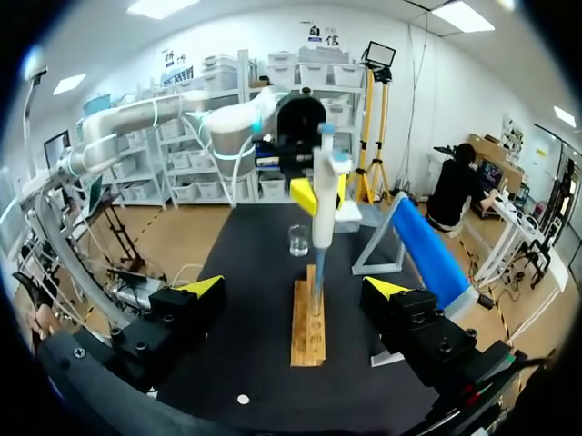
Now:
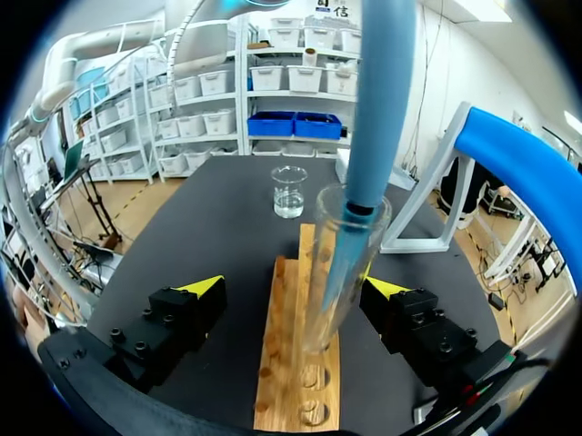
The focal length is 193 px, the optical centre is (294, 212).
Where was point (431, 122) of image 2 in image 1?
[421, 139]
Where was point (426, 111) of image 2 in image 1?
[415, 130]
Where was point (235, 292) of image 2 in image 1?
[274, 299]
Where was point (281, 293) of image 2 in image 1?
[299, 298]
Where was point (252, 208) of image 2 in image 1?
[276, 250]
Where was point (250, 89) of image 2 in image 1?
hidden
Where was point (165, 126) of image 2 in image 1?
[176, 158]
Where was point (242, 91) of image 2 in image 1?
hidden
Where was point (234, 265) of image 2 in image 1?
[271, 286]
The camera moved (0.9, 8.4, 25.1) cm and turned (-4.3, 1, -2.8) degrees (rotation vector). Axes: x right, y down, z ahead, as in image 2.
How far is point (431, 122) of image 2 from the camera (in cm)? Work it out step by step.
Match in image 1: (421, 139)
Lens distortion: too large to triangulate
Depth ≈ 183.6 cm
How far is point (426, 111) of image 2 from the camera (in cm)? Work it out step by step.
Match in image 1: (415, 130)
Lens distortion: too large to triangulate
Depth ≈ 176.7 cm
